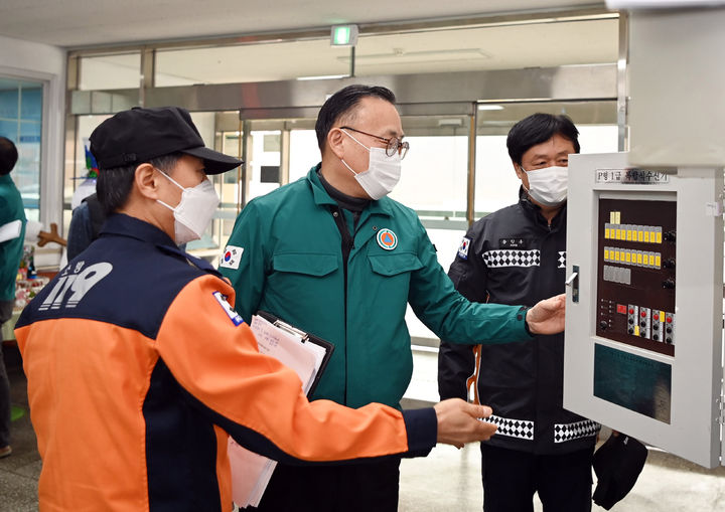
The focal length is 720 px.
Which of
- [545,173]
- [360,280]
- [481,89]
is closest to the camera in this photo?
[360,280]

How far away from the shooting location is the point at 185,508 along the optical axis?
124cm

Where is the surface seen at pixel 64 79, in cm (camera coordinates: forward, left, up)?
(733, 304, 180)

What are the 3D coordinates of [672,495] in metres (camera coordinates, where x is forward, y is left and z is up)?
(3.95, -1.71, -1.32)

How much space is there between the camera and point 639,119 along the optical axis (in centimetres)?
93

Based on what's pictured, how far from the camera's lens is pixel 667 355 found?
1557mm

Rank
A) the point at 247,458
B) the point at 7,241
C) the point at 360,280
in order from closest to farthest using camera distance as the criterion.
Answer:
the point at 247,458, the point at 360,280, the point at 7,241

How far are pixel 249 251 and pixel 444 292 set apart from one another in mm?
602

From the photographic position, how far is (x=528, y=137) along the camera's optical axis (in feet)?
7.80

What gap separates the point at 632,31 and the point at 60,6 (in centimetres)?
567

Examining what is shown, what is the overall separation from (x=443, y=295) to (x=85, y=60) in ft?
20.8

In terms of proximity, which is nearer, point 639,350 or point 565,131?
point 639,350

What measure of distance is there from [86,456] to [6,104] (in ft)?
22.9

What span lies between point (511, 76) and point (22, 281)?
12.8 ft

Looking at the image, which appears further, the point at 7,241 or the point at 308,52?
the point at 308,52

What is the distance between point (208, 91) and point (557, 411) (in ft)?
16.6

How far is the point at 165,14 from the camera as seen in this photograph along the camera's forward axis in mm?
5734

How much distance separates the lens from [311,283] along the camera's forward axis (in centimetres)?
189

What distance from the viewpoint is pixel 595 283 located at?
5.94 ft

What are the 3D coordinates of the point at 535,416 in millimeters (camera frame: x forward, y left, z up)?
(2191, -528, -493)

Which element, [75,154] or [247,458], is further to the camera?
[75,154]

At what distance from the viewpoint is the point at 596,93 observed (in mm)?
4961

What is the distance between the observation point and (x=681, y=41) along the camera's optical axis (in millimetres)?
901
